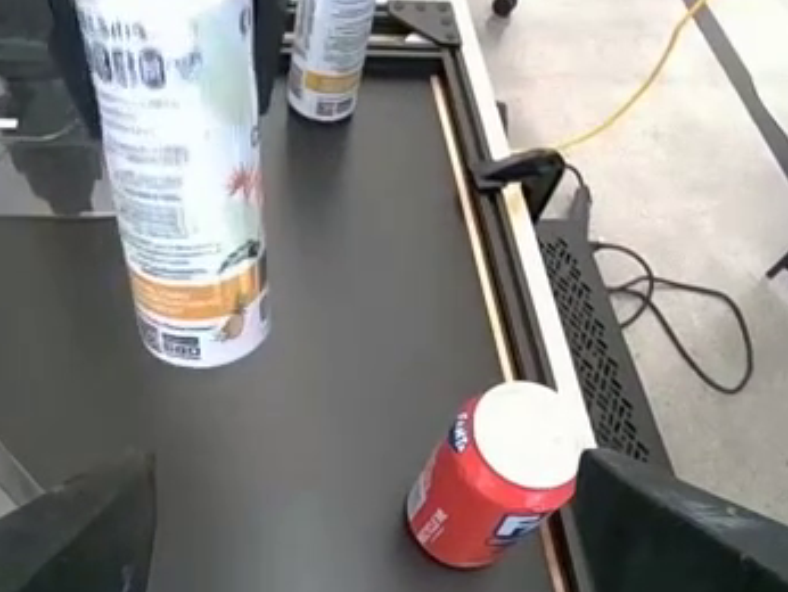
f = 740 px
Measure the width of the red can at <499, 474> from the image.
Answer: about 5.9 cm
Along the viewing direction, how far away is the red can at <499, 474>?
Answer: about 33.4 cm
